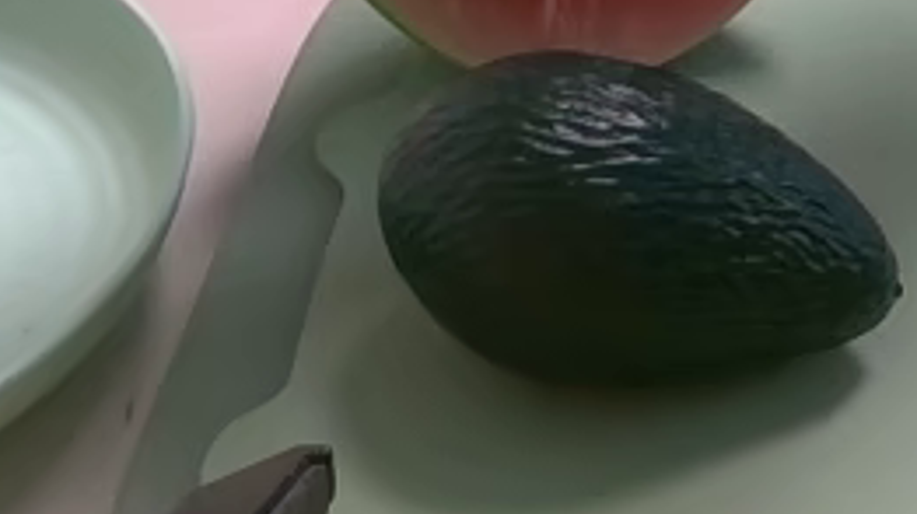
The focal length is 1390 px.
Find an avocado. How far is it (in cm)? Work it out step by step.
Pixel: (593, 215)
Edge pixels: (638, 68), (638, 382)
Size in pixels = 382 - 68 = 314 px
True size: about 5.3 cm
Depth = focal length * true size / size in pixels = 1390 * 5.3 / 314 = 23.5 cm
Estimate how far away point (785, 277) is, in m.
0.231
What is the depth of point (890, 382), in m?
0.256
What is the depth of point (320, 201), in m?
0.285
